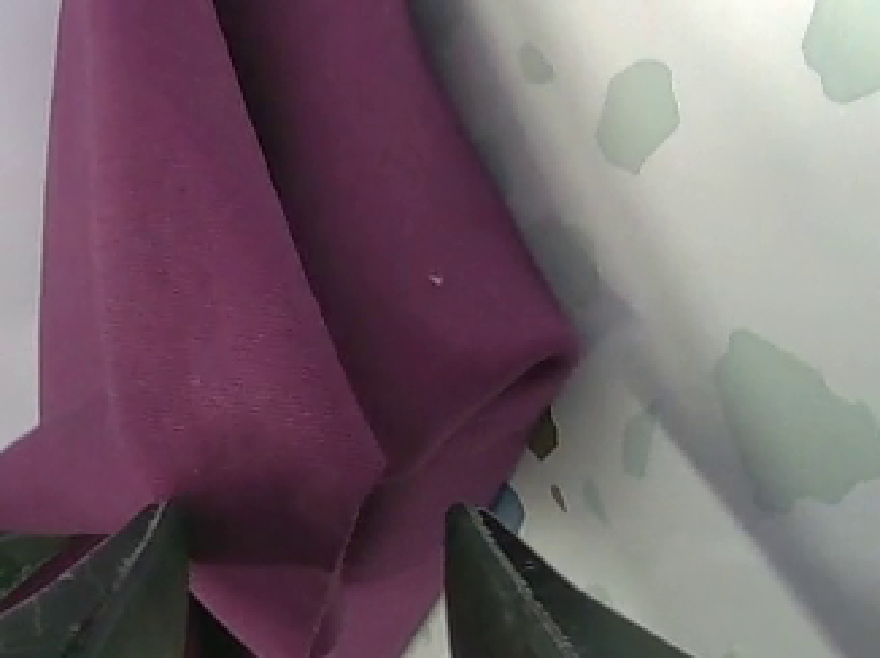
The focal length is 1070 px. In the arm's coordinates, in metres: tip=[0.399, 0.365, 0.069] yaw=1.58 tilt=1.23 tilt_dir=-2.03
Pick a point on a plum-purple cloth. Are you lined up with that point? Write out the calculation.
Plum-purple cloth: at (306, 335)
Spot straight below the gripper: (328, 524)
Error right in the image: about -0.010 m
Error up in the image: about 0.025 m
Image right, in the arm's axes = (cos(yaw), sin(yaw)) = (cos(1.58), sin(1.58)) = (-0.009, 1.000)
Image up, in the arm's axes = (-sin(yaw), cos(yaw)) = (-1.000, -0.009)
Move = error right * image right + error up * image up = -0.010 * (-0.009, 1.000) + 0.025 * (-1.000, -0.009) = (-0.025, -0.010) m
Goal = tip + move = (0.399, 0.365) + (-0.025, -0.010) = (0.374, 0.355) m
Length of the move = sqrt((-0.025)^2 + (-0.010)^2) = 0.027 m
Lined up (within 0.02 m)? 0.027 >= 0.02, so no
